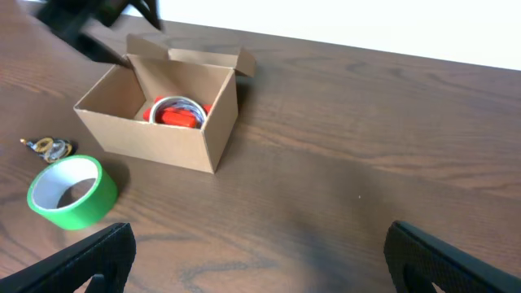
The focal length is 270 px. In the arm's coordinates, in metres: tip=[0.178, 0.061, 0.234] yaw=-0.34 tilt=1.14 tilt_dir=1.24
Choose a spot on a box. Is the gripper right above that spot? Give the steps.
Box: pixel (171, 72)
Where the gripper would land: below the picture
Gap right in the picture ≈ -0.149 m
Gap up in the picture ≈ 0.337 m
Picture right, in the arm's axes = (cos(yaw), sin(yaw)) = (cos(-0.34), sin(-0.34)) = (0.943, -0.333)
Picture up, in the arm's axes = (-sin(yaw), cos(yaw)) = (0.333, 0.943)
Move = gap right × picture right + gap up × picture up = -0.149 × (0.943, -0.333) + 0.337 × (0.333, 0.943) = (-0.028, 0.367) m
New position = tip + move = (0.178, 0.061) + (-0.028, 0.367) = (0.150, 0.428) m
Distance to move = √((-0.028)² + 0.367²) = 0.368 m
Lined up (within 0.02 m)? 0.368 ≥ 0.02, so no
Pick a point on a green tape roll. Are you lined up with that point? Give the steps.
Green tape roll: pixel (76, 168)
Where the gripper would land: below the picture
Gap right in the picture ≈ -0.266 m
Gap up in the picture ≈ 0.184 m
Picture right, in the arm's axes = (cos(yaw), sin(yaw)) = (cos(-0.34), sin(-0.34)) = (0.943, -0.333)
Picture up, in the arm's axes = (-sin(yaw), cos(yaw)) = (0.333, 0.943)
Move = gap right × picture right + gap up × picture up = -0.266 × (0.943, -0.333) + 0.184 × (0.333, 0.943) = (-0.190, 0.262) m
New position = tip + move = (0.178, 0.061) + (-0.190, 0.262) = (-0.012, 0.323) m
Distance to move = √((-0.190)² + 0.262²) = 0.324 m
Lined up (within 0.02 m)? 0.324 ≥ 0.02, so no
